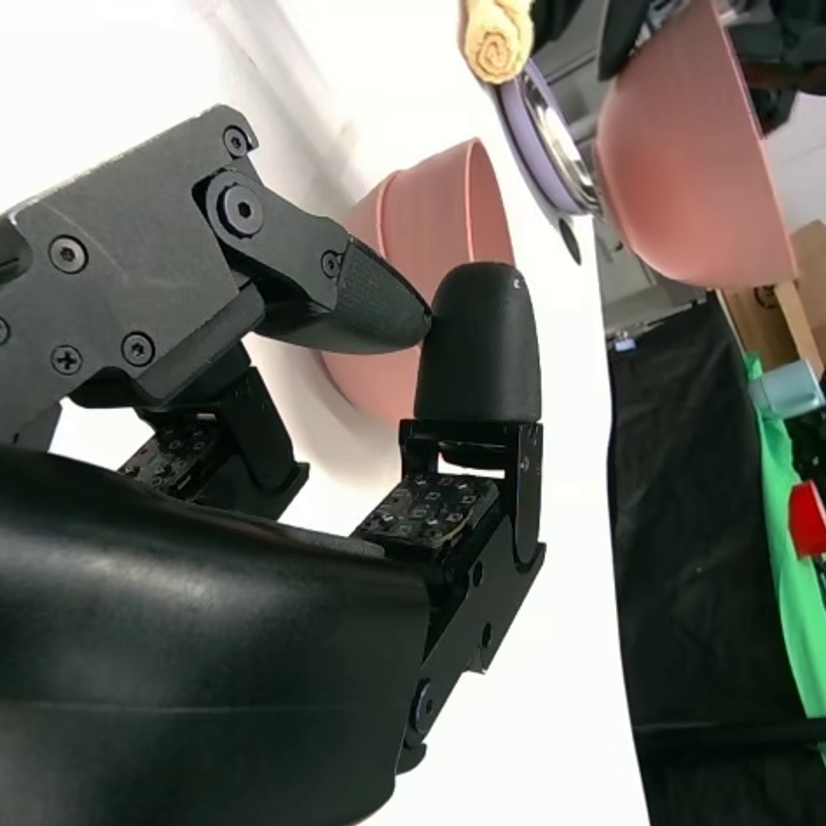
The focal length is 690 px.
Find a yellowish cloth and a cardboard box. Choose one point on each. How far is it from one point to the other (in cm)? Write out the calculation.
Yellowish cloth: pixel (498, 39), depth ≈ 58.5 cm
Cardboard box: pixel (790, 322), depth ≈ 184.0 cm
Offset across the image ≈ 88.7 cm
Depth offset = 184.0 - 58.5 = 125.5 cm
Total distance = √(offset across the image² + depth offset²) = √(88.7² + 125.5²) = 153.7 cm
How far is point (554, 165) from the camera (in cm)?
66.7
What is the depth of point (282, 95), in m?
0.349
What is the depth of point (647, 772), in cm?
78.5
